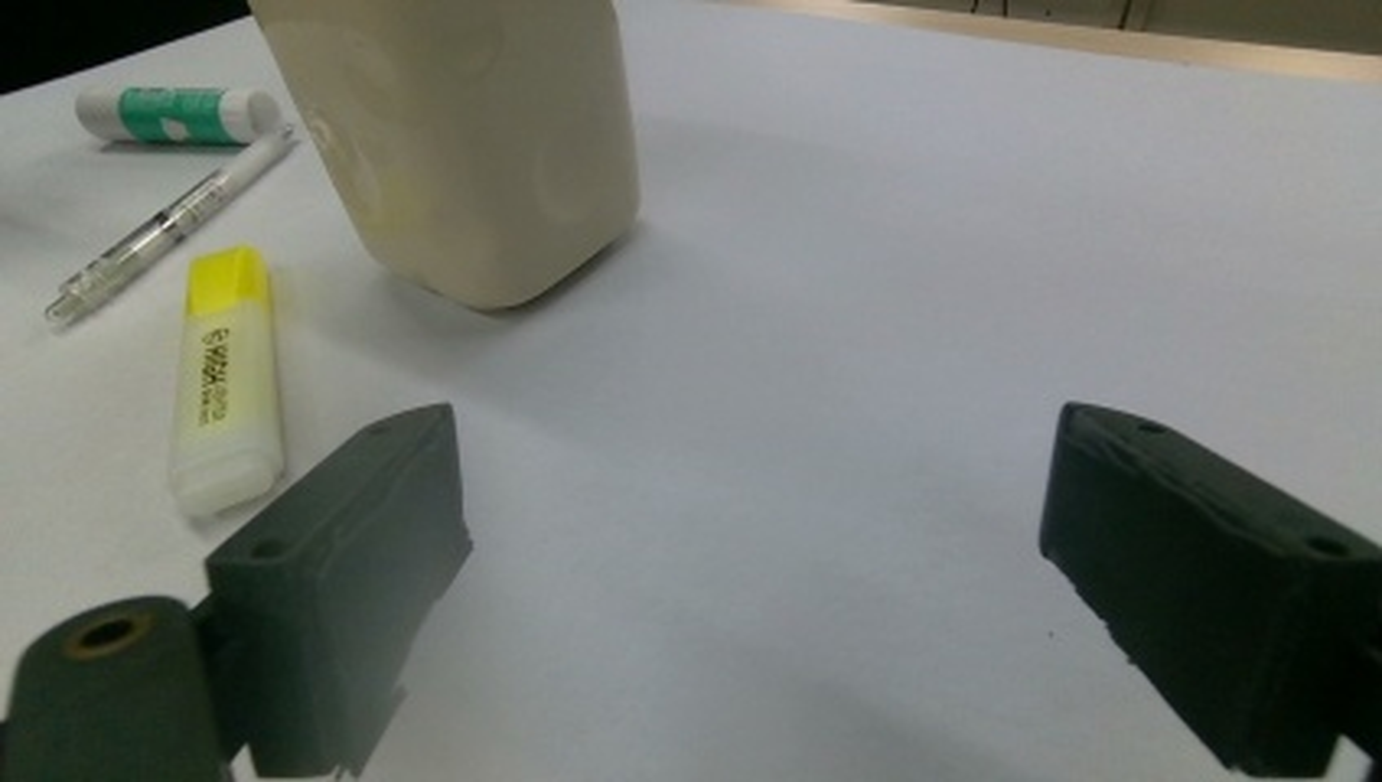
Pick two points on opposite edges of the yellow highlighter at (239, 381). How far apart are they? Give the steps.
True size ~ 2.5 cm
Edges: (180, 381), (275, 381)
Size in pixels = 275 - 180 = 95 px
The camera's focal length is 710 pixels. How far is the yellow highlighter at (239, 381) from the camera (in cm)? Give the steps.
Distance = focal length * true size / size in pixels = 710 * 2.5 / 95 = 18.7 cm
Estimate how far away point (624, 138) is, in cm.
22.7
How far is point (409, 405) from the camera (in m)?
0.203
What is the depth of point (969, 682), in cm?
13.5
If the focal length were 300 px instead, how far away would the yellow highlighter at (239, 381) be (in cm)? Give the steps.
Distance = focal length * true size / size in pixels = 300 * 2.5 / 95 = 7.9 cm
